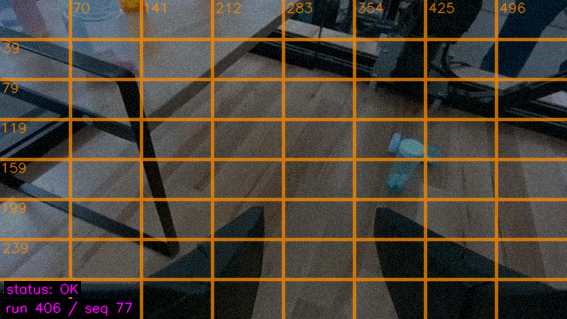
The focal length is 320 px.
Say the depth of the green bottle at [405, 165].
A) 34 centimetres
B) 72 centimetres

A) 34 centimetres

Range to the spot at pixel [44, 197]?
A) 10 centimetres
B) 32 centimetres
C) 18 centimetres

B) 32 centimetres

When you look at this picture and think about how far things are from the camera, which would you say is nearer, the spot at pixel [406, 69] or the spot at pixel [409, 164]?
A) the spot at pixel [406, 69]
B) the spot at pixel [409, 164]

B) the spot at pixel [409, 164]

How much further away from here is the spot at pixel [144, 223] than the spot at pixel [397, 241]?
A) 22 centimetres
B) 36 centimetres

A) 22 centimetres

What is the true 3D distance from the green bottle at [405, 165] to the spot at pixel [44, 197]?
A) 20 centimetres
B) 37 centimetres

B) 37 centimetres

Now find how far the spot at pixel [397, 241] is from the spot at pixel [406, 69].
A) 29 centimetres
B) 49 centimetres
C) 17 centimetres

B) 49 centimetres

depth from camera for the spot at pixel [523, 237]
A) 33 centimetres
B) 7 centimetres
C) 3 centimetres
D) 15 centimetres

A) 33 centimetres

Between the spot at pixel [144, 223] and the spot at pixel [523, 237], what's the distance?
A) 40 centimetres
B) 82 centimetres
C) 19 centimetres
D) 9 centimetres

A) 40 centimetres

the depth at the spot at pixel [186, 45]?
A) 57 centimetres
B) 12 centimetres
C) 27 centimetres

C) 27 centimetres

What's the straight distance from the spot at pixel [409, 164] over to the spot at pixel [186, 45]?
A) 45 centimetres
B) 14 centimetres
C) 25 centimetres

C) 25 centimetres

